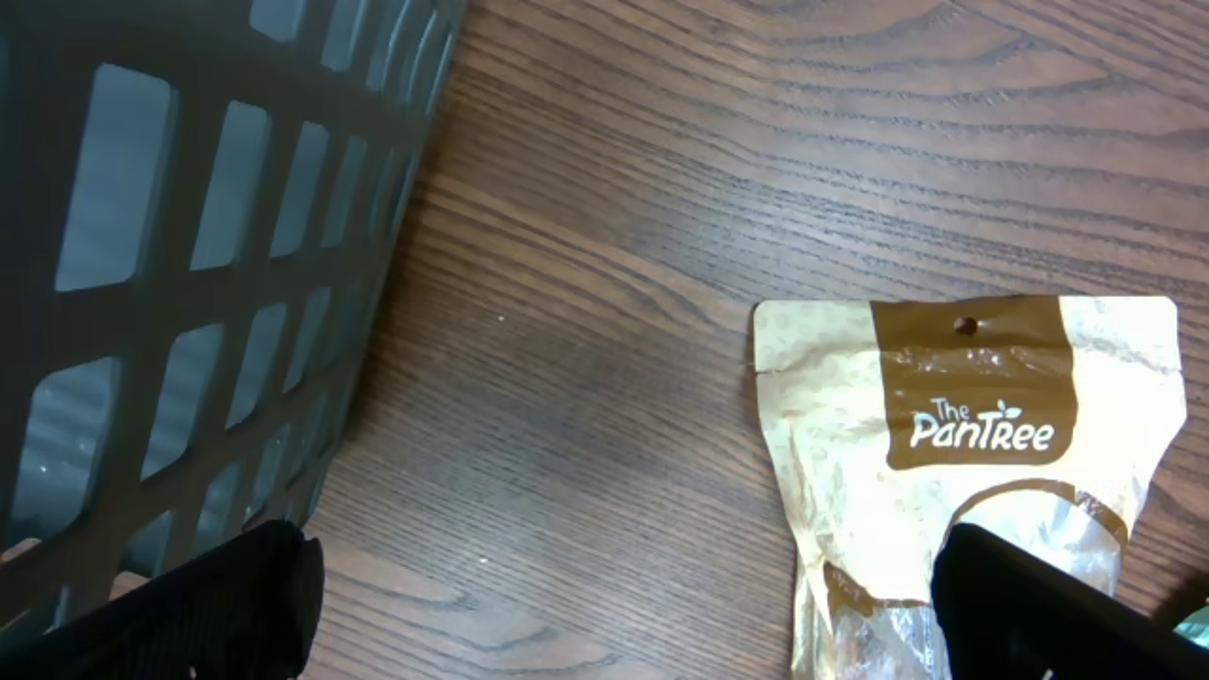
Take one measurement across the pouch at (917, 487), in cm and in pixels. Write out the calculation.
Actual size: about 13.9 cm
Endpoints: (781, 490), (1147, 484)
Size in the image = sqrt((1147 - 781)^2 + (490 - 484)^2) = 366 px
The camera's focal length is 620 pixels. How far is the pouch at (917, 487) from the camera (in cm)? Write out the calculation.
Distance from the camera = focal length * actual size / size in the image = 620 * 13.9 / 366 = 23.5 cm
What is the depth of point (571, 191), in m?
0.232
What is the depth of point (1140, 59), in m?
0.213
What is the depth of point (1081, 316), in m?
0.226
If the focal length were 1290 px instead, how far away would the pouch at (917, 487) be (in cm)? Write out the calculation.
Distance from the camera = focal length * actual size / size in the image = 1290 * 13.9 / 366 = 49.0 cm
